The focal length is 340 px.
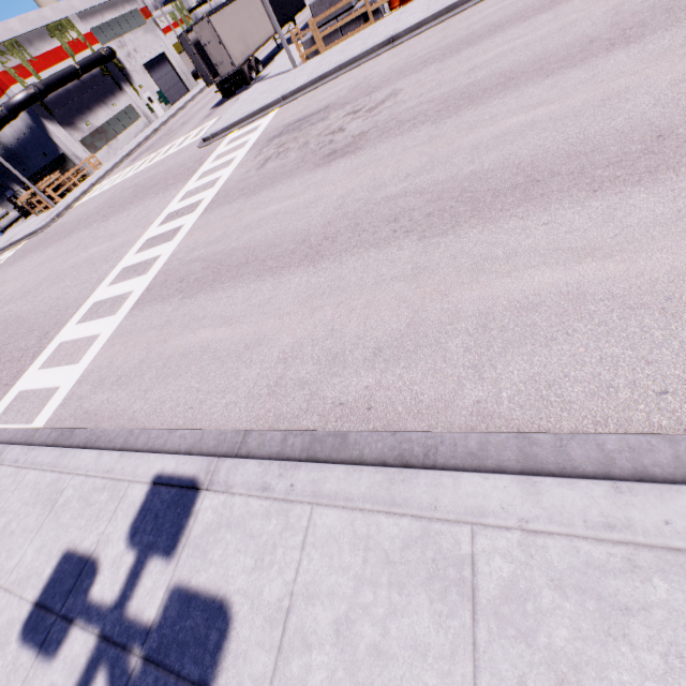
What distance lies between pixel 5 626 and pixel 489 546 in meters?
4.80

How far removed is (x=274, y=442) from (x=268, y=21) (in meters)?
32.7

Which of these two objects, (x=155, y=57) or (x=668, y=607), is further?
(x=155, y=57)

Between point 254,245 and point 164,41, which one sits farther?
point 164,41

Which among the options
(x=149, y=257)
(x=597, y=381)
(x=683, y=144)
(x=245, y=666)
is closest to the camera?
(x=245, y=666)

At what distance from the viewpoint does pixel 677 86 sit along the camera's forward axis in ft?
14.5

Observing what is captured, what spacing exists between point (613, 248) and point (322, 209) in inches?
193

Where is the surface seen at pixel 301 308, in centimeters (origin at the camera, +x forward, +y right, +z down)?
(506, -61, -51)

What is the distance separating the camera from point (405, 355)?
3701 millimetres

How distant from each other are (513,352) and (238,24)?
29.2 meters

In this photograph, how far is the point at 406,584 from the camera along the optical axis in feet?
7.30

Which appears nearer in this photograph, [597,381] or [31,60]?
[597,381]

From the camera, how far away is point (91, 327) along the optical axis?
8383 mm

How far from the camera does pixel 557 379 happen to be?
112 inches

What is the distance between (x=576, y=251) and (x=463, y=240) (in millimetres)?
1272

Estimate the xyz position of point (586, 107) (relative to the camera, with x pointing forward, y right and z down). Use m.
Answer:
(5.01, 3.56, -3.44)

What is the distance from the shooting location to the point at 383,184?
20.7 feet

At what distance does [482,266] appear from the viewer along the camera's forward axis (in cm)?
400

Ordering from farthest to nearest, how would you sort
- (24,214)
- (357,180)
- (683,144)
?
(24,214), (357,180), (683,144)

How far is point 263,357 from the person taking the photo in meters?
4.75

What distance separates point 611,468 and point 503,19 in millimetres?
11702

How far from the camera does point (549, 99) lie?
221 inches

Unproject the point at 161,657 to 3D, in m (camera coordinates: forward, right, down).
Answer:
(2.62, -1.39, 2.40)
